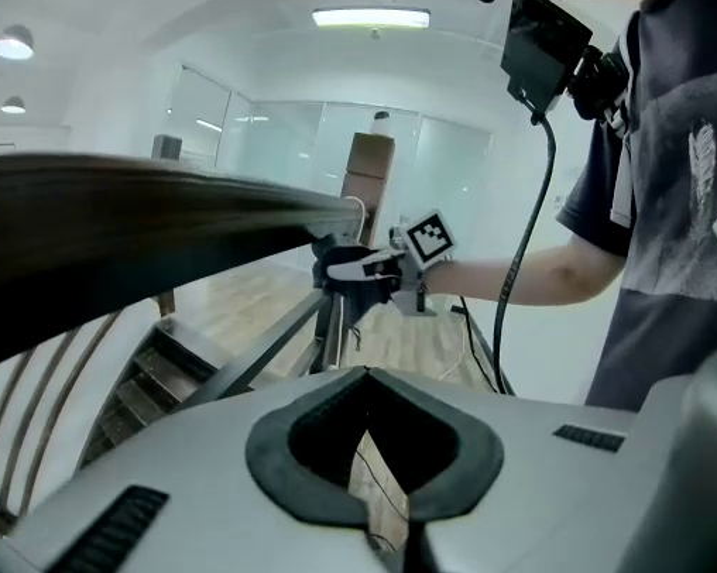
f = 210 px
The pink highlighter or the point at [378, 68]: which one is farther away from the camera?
Not visible.

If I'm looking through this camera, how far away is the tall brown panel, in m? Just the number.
0.66

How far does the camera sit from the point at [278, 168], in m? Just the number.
2.57

